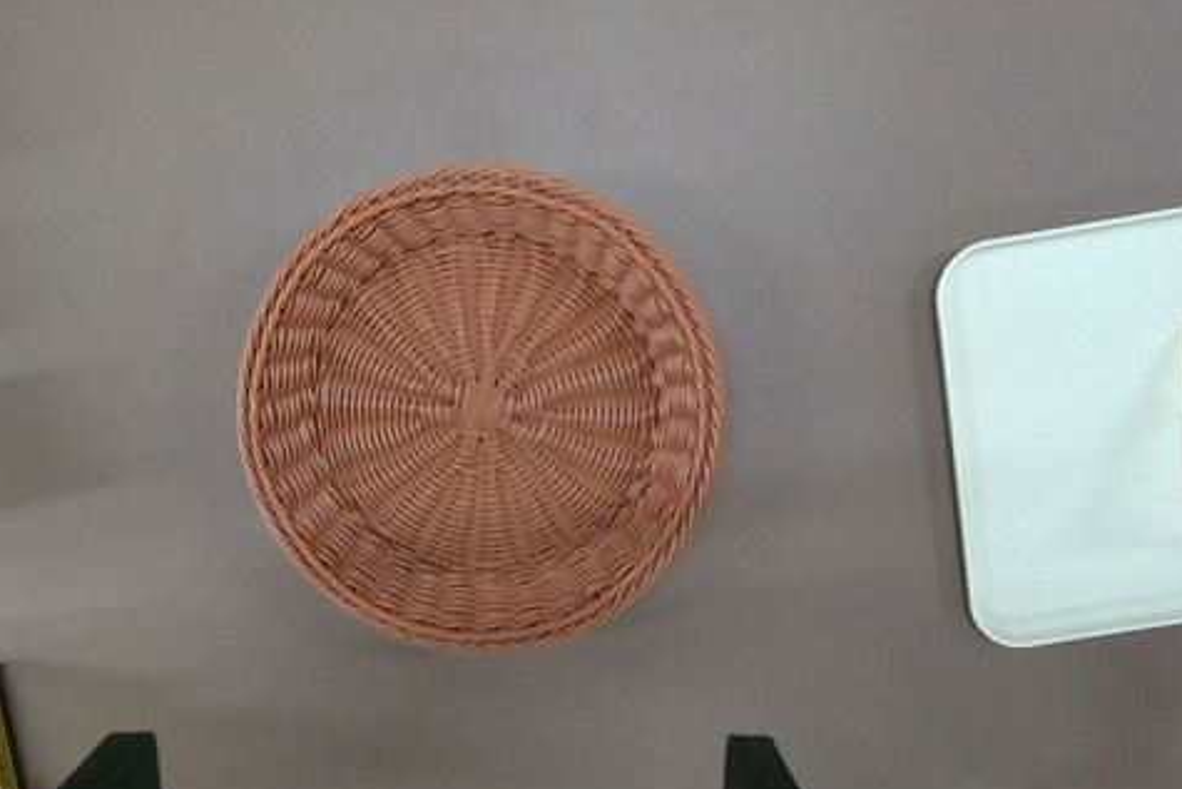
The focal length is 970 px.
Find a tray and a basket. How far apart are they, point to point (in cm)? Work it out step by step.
Tray: at (1063, 431), depth: about 61.6 cm
Basket: at (481, 404), depth: about 62.0 cm
Offset in the image plane: about 37.4 cm
Depth offset = 62.0 - 61.6 = 0.4 cm
Straight-line distance = sqrt(offset in the image plane^2 + depth offset^2) = sqrt(37.4^2 + 0.4^2) = 37.4 cm
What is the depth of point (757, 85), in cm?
59.8
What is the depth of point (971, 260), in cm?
60.3
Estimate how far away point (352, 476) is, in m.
0.631
